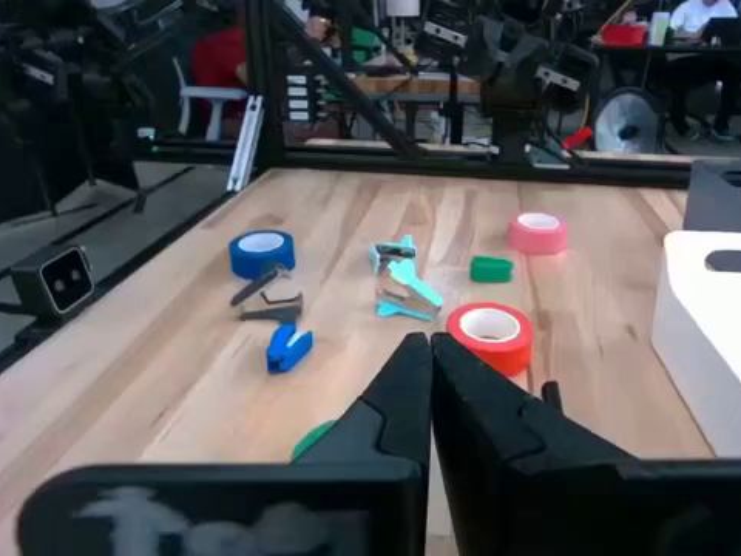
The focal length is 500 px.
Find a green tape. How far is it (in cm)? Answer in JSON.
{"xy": [491, 269], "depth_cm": 46.1}
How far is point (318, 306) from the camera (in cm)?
42.9
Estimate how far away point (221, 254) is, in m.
0.52
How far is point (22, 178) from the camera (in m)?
2.86
